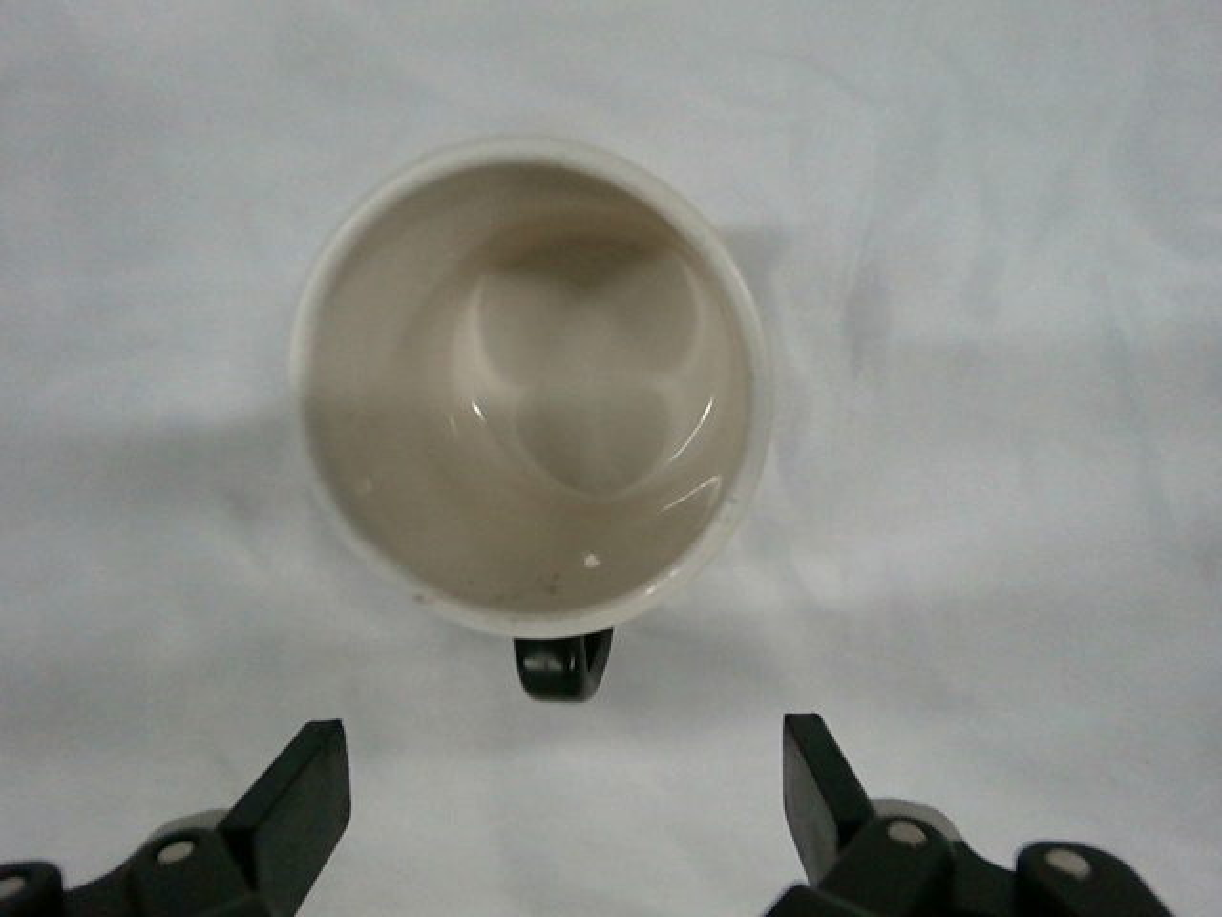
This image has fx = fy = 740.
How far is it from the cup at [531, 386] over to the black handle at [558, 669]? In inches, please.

~3.1 in

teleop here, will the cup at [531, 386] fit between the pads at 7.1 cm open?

nope

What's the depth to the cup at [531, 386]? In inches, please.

~8.4 in

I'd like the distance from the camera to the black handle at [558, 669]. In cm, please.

~20.1 cm

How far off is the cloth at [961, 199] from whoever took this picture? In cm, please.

~20.4 cm

